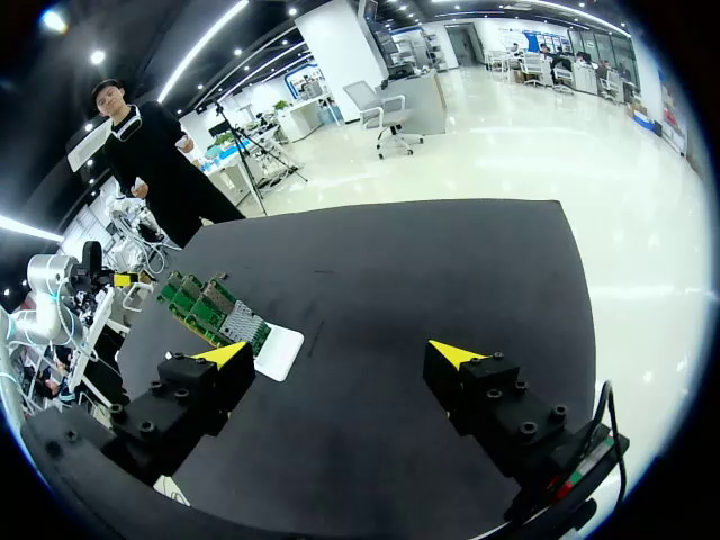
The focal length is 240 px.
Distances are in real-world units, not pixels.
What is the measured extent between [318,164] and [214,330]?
3115mm

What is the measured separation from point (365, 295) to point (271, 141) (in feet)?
9.996

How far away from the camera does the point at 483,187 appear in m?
1.529

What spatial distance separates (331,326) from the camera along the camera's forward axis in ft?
1.066

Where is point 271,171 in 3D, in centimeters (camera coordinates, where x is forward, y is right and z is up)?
(357.7, -122.9, 150.4)

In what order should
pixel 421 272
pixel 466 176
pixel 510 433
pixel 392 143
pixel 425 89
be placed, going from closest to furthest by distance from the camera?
pixel 510 433, pixel 421 272, pixel 466 176, pixel 425 89, pixel 392 143

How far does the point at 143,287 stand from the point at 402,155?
120.28 inches

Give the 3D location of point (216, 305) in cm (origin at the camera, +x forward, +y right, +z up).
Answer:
(24.5, -15.1, -4.9)

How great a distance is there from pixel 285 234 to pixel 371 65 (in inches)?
158.70

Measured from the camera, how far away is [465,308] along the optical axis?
26.1 centimetres

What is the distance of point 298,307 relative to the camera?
0.372m

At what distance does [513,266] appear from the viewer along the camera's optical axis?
0.265m

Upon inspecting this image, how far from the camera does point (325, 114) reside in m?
4.289

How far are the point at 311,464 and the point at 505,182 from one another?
1.989 meters

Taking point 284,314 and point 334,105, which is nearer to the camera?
point 284,314

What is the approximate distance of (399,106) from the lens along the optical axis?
6.966ft

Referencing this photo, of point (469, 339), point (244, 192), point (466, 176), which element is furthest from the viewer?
point (244, 192)

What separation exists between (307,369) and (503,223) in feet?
1.191

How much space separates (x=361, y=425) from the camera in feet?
0.715

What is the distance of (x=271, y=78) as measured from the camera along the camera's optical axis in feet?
14.179

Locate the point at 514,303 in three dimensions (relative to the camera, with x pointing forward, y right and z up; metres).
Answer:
(0.235, 0.204, -0.049)

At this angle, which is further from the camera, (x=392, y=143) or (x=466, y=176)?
(x=392, y=143)
